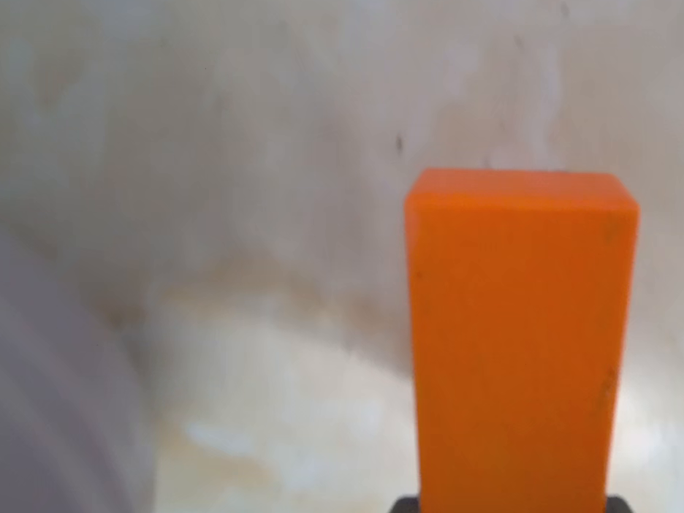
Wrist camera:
- Compare the depth of point (120, 289) and point (614, 134); which is closer to the camera?
- point (614, 134)
- I want to know how far point (393, 512) is from the camera.
- 8.8 cm
- whats closer to the camera point (162, 357) or point (112, 470)
- point (112, 470)
